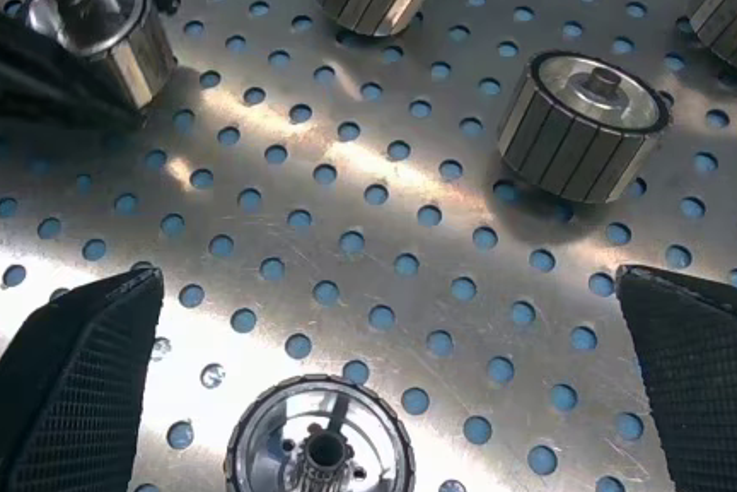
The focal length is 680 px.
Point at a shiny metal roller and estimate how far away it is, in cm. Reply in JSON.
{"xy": [579, 134], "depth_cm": 16.7}
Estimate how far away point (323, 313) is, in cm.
17.8
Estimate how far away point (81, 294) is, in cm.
8.6
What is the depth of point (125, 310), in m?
0.087
